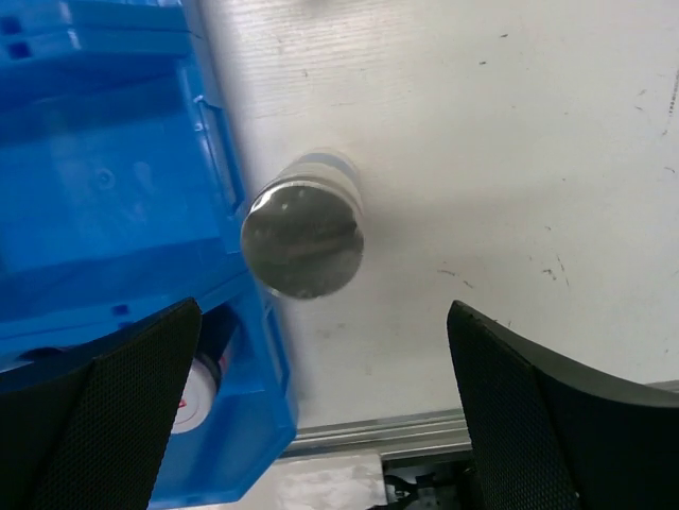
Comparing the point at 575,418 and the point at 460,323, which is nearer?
the point at 575,418

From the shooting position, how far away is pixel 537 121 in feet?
1.006

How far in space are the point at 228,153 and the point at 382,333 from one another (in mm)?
198

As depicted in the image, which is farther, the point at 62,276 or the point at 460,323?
the point at 62,276

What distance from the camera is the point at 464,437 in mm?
410

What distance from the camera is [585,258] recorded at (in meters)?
0.342

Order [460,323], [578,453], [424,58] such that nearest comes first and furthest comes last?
[578,453] < [460,323] < [424,58]

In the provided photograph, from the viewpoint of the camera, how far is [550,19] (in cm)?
28.4

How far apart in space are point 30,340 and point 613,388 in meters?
0.299

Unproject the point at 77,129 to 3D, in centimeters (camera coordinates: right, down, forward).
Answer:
(-19.9, -10.0, 31.2)

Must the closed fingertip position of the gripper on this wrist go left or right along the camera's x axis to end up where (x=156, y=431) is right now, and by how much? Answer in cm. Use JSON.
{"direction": "left", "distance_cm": 4.5}

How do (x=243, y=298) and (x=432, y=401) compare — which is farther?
(x=432, y=401)

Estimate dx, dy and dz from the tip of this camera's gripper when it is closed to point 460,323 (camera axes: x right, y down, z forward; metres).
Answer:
(0.045, 0.003, -0.018)

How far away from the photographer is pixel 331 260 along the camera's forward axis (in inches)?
7.38

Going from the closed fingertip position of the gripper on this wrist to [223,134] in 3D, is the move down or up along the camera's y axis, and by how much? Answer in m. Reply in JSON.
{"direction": "up", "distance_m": 0.104}

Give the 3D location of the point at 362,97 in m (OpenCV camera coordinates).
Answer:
(0.017, -0.120, 0.304)

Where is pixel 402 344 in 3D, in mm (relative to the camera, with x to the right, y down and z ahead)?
(57, 75, 374)

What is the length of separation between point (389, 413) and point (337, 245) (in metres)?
0.271

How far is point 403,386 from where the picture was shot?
39.0 centimetres

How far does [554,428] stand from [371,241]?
27.1cm

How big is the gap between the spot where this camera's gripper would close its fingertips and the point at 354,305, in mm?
214

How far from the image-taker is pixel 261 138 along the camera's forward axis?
1.033 ft

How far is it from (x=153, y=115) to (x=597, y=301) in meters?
0.392

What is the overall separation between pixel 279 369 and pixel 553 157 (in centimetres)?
26.8

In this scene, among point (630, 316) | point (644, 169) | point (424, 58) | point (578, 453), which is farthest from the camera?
point (630, 316)

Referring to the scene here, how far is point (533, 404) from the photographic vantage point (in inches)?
3.24

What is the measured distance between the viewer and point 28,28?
19.4cm
